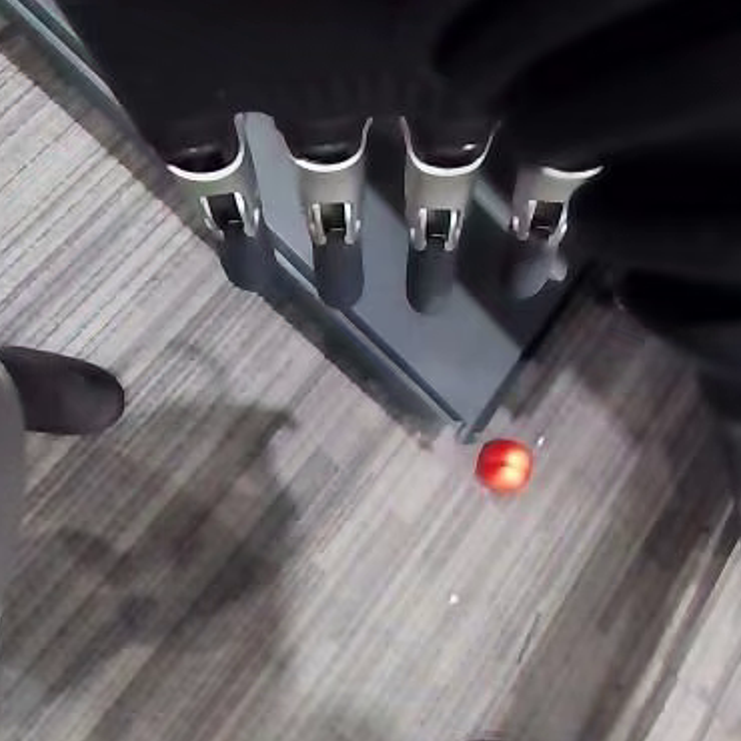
- how wide would u say the red ball at 501,459 is
Measure in centimeters.
= 6.3
